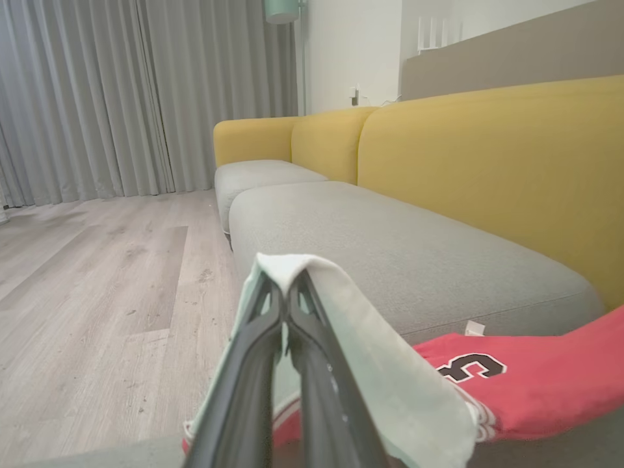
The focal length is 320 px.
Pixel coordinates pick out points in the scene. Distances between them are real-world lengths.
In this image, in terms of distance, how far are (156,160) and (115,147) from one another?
0.399m

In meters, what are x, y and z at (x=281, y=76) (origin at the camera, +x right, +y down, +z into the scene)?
(-0.315, -1.625, 3.306)

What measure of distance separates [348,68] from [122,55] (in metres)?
2.142

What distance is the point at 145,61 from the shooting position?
112.92 inches

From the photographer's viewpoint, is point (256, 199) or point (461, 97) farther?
point (256, 199)

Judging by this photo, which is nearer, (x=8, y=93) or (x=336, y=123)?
(x=336, y=123)

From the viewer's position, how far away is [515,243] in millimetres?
710

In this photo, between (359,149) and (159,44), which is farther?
(159,44)

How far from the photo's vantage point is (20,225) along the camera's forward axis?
7.233 feet

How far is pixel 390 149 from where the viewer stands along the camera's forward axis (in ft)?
4.085

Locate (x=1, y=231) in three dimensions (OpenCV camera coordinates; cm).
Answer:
(-225.8, -2.3, 205.0)

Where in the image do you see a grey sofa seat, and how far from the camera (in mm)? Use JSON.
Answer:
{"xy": [385, 247], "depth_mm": 632}

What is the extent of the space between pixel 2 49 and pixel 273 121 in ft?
8.250

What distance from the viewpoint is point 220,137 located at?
2.465 m

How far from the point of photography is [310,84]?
2982 millimetres

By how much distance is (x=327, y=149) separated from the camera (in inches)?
72.06

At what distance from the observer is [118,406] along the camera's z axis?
687 millimetres

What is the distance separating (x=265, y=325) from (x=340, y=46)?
2594 millimetres
